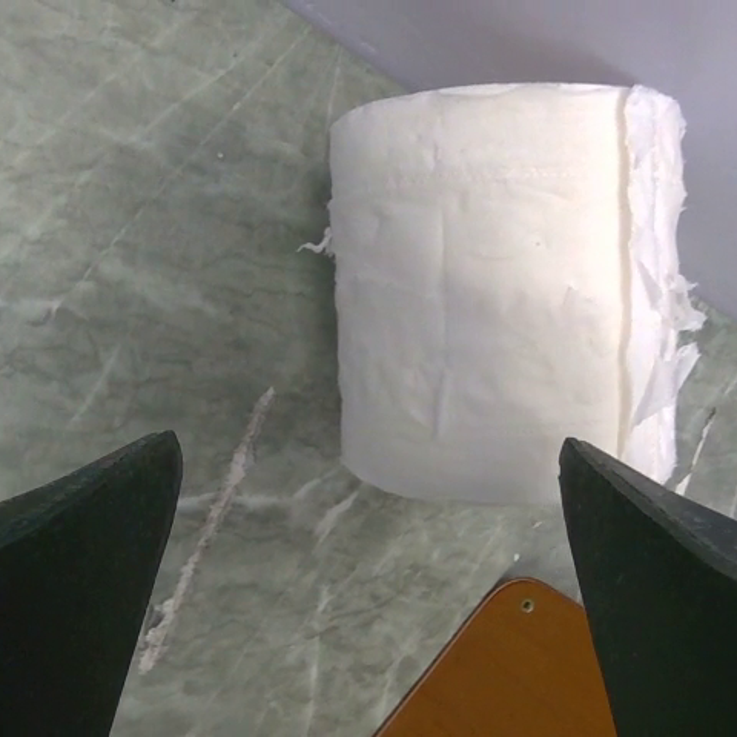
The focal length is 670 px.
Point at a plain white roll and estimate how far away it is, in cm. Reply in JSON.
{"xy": [516, 310], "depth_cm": 15.7}
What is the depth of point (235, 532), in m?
0.23
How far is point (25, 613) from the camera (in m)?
0.09
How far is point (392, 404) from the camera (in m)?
0.17
